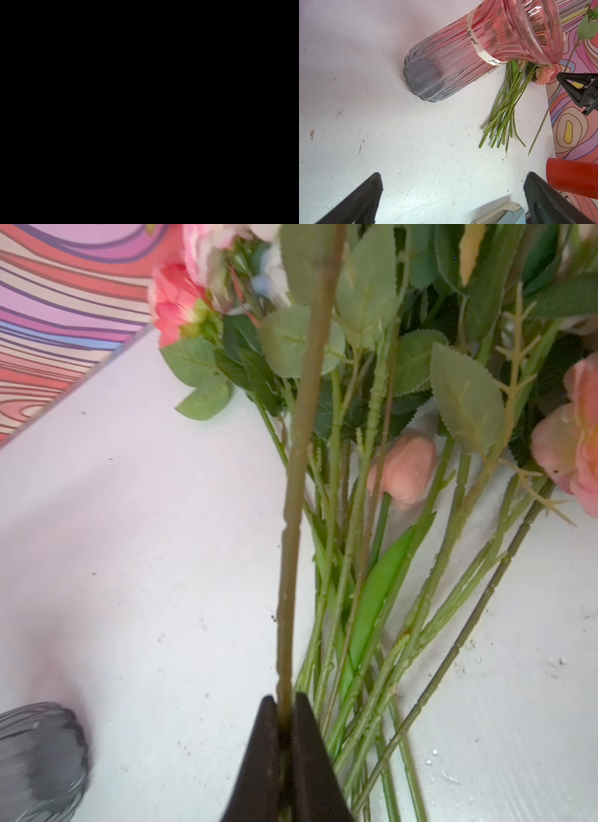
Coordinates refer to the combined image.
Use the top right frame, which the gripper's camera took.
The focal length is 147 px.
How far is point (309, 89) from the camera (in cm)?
18.5
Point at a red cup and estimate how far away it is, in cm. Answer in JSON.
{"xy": [578, 182], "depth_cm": 47.9}
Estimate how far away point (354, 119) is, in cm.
20.8
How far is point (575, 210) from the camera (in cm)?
6.4
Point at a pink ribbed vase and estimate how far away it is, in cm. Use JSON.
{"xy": [469, 56], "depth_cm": 16.5}
